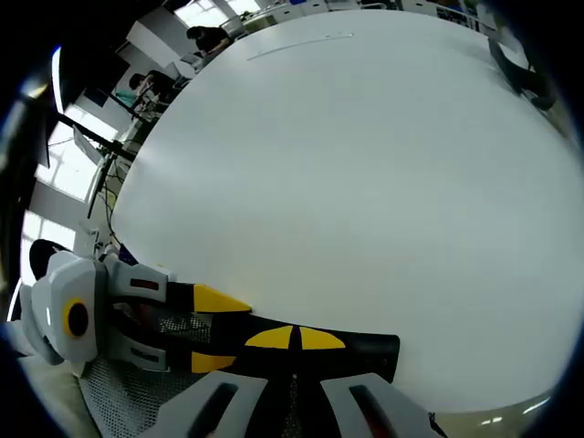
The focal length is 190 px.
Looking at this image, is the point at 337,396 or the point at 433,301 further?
the point at 433,301

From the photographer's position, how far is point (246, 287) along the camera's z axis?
161 millimetres

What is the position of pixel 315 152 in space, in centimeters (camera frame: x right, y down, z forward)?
(2.1, -7.8, 17.2)

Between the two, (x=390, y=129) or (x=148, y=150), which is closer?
(x=390, y=129)

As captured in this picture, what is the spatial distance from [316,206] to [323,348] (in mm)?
109

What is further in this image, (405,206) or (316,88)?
(316,88)

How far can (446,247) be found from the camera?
0.107 meters

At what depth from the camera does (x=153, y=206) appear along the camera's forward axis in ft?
0.936

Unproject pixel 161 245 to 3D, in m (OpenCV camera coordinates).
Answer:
(-0.194, 0.017, 0.236)

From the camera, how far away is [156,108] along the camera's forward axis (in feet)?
4.304

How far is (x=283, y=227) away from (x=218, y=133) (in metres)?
0.211

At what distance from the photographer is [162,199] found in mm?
274

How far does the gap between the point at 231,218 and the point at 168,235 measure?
0.410 feet

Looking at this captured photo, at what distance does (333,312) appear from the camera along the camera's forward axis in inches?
5.05

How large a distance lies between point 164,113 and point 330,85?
2.398ft

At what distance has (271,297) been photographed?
5.92 inches

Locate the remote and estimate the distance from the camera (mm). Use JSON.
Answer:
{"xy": [365, 351], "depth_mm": 96}

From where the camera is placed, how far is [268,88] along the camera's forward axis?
0.811ft
